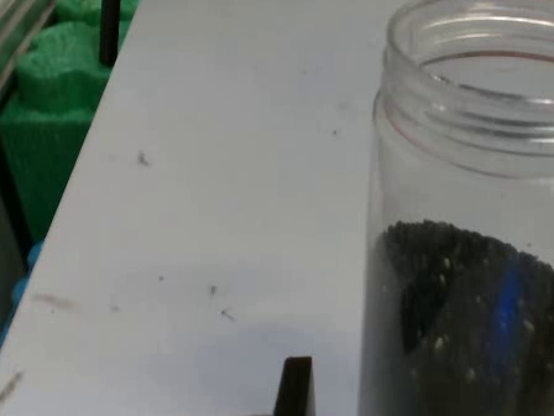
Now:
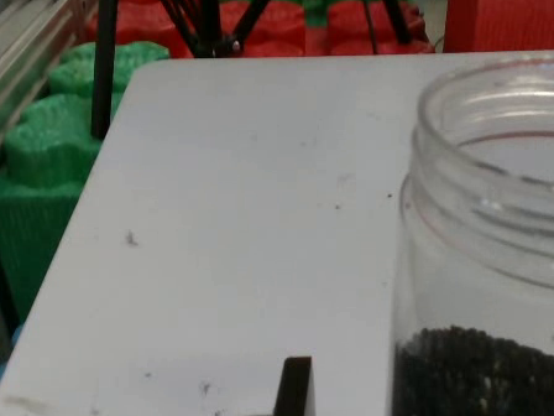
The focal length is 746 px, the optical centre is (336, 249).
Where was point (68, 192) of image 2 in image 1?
[78, 118]
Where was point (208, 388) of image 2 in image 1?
[215, 289]
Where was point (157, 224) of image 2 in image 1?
[166, 146]
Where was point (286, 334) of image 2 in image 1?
[285, 245]
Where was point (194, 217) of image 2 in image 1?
[201, 139]
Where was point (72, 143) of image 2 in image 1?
[81, 69]
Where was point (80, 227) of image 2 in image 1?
[94, 147]
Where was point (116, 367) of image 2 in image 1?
[132, 271]
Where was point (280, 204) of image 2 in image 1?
[281, 129]
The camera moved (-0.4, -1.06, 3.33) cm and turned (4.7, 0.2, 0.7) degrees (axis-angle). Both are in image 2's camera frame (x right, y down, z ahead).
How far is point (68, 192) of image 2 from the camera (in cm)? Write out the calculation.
Match in image 1: (78, 118)
Lens distortion: small
Without the rotation = (78, 118) rotated by (-4.7, -0.2, -0.7) degrees = (77, 183)
Disparity in x = 77 - 68 = 9 px, too small to triangulate
Estimated depth ≈ 65.7 cm
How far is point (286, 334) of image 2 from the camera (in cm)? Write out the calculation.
Match in image 1: (285, 245)
Lens distortion: small
Without the rotation = (285, 245) rotated by (-4.7, -0.2, -0.7) degrees = (283, 307)
Disparity in y = 307 - 334 = -27 px
Pixels from centre = 307 - 249 = 58 px
Depth = (focal length * move down - pixels from centre * move ahead) / disparity = (746 * (-1.06) - 58 * 3.33) / (-27) = (-790.76 - 193.14) / (-27) = -983.9 / (-27) = 36.4 cm
